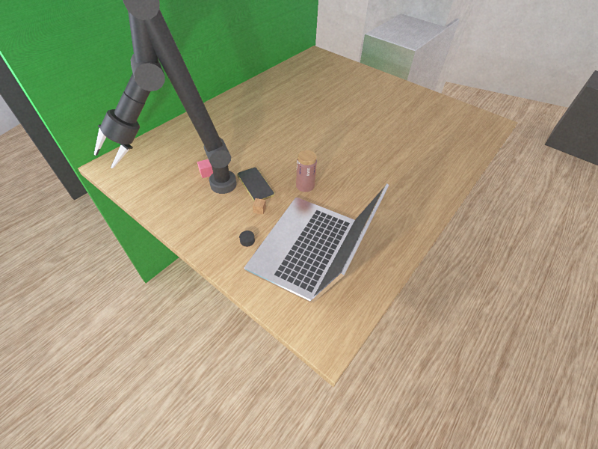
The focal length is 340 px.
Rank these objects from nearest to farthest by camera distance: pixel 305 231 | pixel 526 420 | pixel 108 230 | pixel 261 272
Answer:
pixel 261 272 < pixel 305 231 < pixel 526 420 < pixel 108 230

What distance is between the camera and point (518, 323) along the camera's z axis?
1.658m

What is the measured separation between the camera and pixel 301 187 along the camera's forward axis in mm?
1094

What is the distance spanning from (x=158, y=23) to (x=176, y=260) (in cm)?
133.5

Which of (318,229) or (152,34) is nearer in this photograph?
(152,34)

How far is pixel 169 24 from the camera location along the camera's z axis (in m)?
1.149

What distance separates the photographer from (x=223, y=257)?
0.942 metres

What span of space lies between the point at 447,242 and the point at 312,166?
50.09 inches

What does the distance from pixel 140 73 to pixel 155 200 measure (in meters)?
0.418

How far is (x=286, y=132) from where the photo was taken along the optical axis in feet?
4.325

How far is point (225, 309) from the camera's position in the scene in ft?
5.439

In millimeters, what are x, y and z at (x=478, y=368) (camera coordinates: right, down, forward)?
(800, 643, 1516)

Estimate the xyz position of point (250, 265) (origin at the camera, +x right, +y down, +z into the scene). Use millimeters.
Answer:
(-130, 110, 913)

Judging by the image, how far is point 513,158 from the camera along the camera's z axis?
2482mm

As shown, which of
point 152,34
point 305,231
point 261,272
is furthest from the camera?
point 305,231

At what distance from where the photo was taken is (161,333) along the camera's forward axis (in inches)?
61.90

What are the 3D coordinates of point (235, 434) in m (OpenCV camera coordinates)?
(-0.247, 0.820, 1.326)

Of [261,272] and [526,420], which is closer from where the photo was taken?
[261,272]

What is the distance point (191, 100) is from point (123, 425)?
1.274 metres

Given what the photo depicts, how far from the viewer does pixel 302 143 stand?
127.9 cm

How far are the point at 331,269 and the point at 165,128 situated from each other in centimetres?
90.0

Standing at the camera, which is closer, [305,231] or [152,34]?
[152,34]

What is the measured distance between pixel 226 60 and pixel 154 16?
777mm
